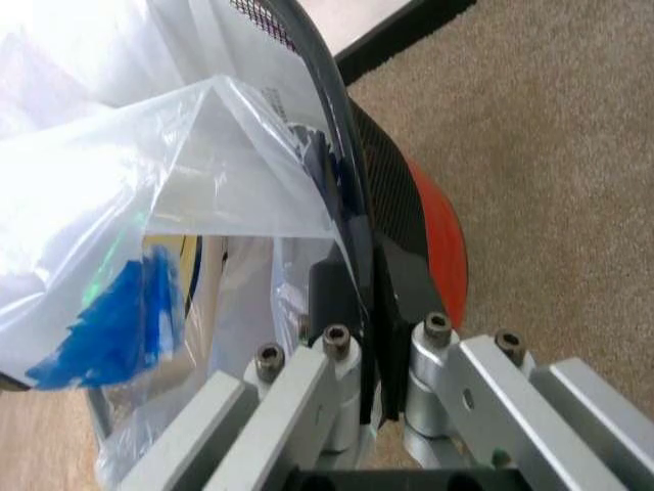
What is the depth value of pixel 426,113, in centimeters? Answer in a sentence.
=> Pixel 426,113 has a depth from the camera of 45.3 cm.
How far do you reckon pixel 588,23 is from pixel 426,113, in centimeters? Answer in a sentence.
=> The segment joining pixel 588,23 and pixel 426,113 has a length of 18.0 cm.
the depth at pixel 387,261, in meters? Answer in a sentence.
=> From where the picture was taken, pixel 387,261 is about 0.114 m away.
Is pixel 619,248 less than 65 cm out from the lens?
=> yes
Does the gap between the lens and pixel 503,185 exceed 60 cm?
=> no
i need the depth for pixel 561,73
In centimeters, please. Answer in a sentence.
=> The z-distance from the camera to pixel 561,73 is 36.1 cm.
